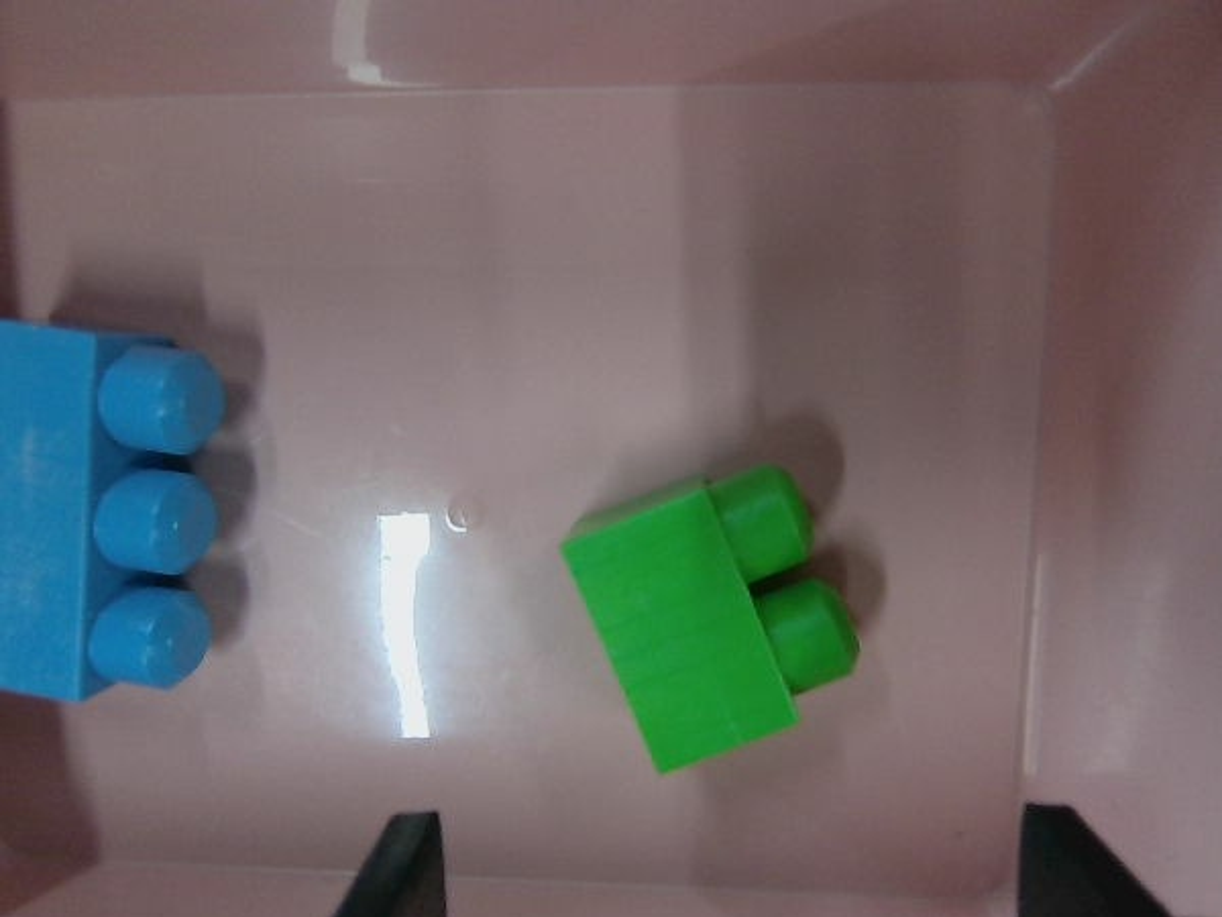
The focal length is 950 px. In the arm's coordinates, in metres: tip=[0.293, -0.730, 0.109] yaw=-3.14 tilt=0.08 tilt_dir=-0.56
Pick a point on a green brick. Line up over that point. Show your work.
Green brick: pixel (701, 624)
Where the gripper would land: (726, 706)
Error right in the image: about -0.006 m
Error up in the image: about 0.021 m
Image right, in the arm's axes = (cos(yaw), sin(yaw)) = (cos(-3.14), sin(-3.14)) = (-1.000, -0.002)
Image up, in the arm's axes = (-sin(yaw), cos(yaw)) = (0.002, -1.000)
Move = error right * image right + error up * image up = -0.006 * (-1.000, -0.002) + 0.021 * (0.002, -1.000) = (0.006, -0.021) m
Goal = tip + move = (0.293, -0.730) + (0.006, -0.021) = (0.299, -0.751) m
Distance to move = sqrt(0.006^2 + (-0.021)^2) = 0.022 m
Lined up already (within 0.02 m)? 0.022 >= 0.02, so no
